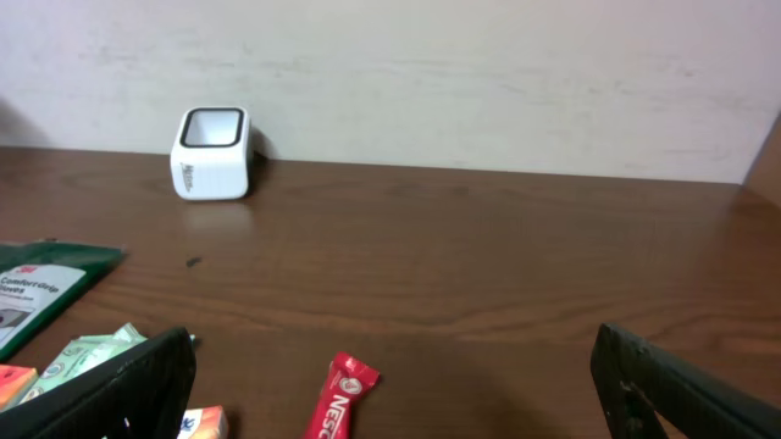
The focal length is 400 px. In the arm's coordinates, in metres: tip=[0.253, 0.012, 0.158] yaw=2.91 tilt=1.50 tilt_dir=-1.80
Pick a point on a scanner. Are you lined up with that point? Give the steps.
Scanner: at (215, 154)
Going straight down, the gripper lands: below the picture
Offset right in the picture ≈ -0.207 m
Offset up in the picture ≈ 0.383 m
Picture right, in the arm's axes = (cos(yaw), sin(yaw)) = (cos(2.91), sin(2.91)) = (-0.973, 0.230)
Picture up, in the arm's axes = (-sin(yaw), cos(yaw)) = (-0.230, -0.973)
Move = offset right · picture right + offset up · picture up = -0.207 · (-0.973, 0.230) + 0.383 · (-0.230, -0.973) = (0.113, -0.420) m
Goal = tip + move = (0.253, 0.012) + (0.113, -0.420) = (0.366, -0.408) m
Length of the move = √(0.113² + (-0.420)²) = 0.435 m
Lined up (within 0.02 m)? 0.435 ≥ 0.02, so no
